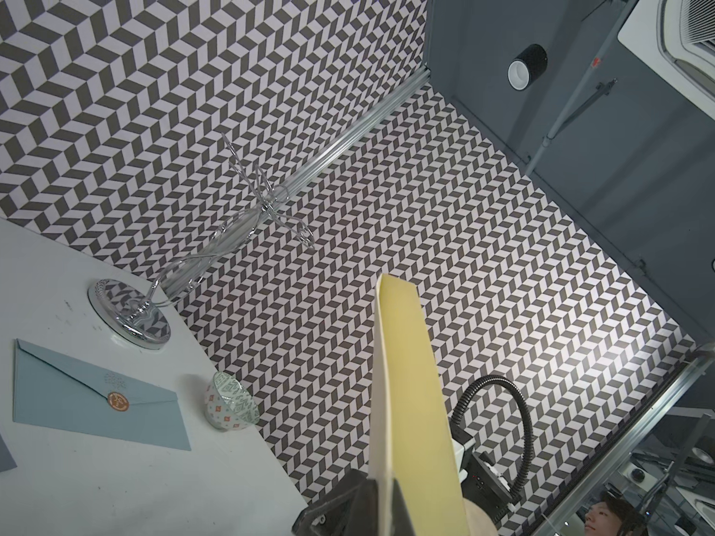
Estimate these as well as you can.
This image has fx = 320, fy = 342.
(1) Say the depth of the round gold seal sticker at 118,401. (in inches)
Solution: about 16.8 in
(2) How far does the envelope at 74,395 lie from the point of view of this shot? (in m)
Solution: about 0.379 m
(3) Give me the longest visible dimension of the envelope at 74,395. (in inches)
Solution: about 8.4 in
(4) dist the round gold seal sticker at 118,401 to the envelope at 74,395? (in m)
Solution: about 0.054 m
